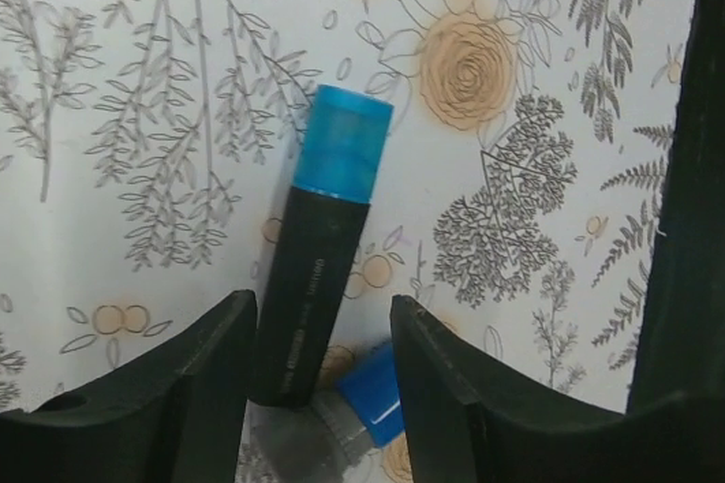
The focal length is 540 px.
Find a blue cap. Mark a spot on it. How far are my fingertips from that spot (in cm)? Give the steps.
Where the fingertips would meet: at (321, 305), depth ~ 14.9 cm
Blue cap: at (347, 123), depth ~ 16.1 cm
Ahead = object depth - fingertip depth = 16.1 - 14.9 = 1.2 cm
Right of the fingertips ~ 0.8 cm
Down from the fingertips ~ -5.3 cm
Total distance = sqrt(ahead**2 + right**2 + down**2) = sqrt(1.2**2 + 0.8**2 + (-5.3)**2) = 5.5 cm
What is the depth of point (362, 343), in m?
0.199
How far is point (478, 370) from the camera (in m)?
0.090
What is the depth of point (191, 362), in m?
0.093
